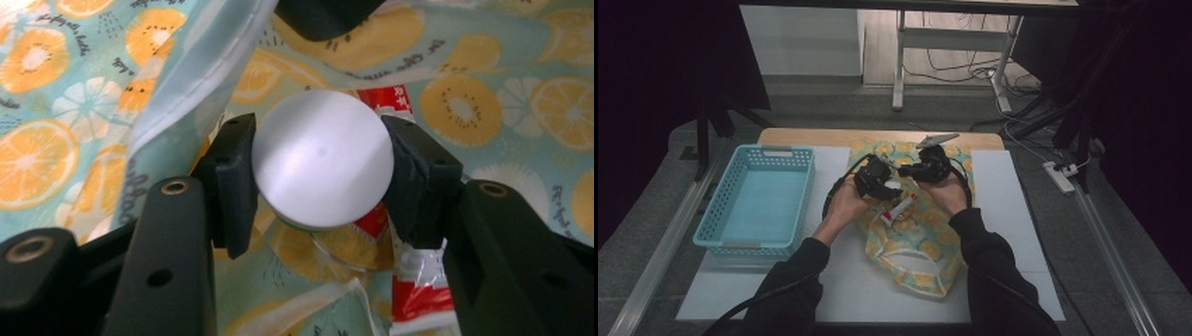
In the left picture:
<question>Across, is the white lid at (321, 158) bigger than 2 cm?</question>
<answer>Yes.</answer>
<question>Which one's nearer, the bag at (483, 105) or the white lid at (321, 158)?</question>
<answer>The white lid.</answer>
